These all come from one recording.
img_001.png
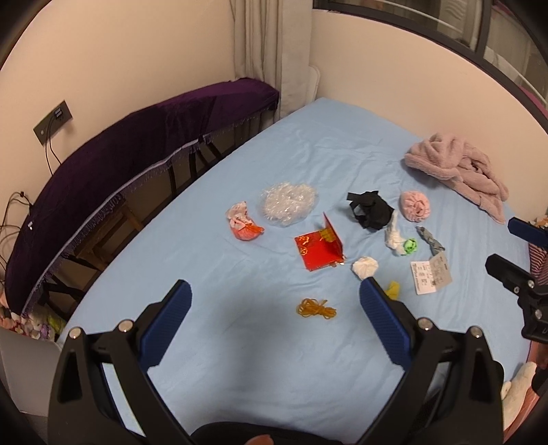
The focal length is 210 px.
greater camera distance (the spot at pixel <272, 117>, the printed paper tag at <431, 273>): the spot at pixel <272, 117>
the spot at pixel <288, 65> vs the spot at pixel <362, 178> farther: the spot at pixel <288, 65>
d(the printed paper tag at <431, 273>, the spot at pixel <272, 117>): 1013 mm
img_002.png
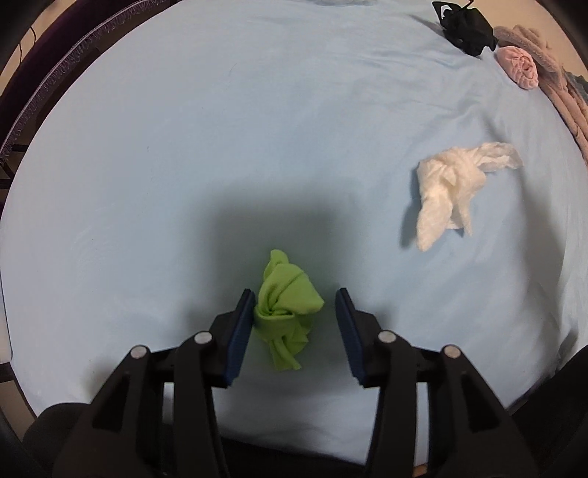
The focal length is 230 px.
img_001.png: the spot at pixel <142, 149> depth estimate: 555 mm
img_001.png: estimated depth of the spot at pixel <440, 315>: 353 mm
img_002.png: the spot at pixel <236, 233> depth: 124 mm
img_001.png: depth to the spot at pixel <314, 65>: 838 mm
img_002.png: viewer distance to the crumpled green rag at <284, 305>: 100 mm
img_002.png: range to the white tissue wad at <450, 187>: 105 mm
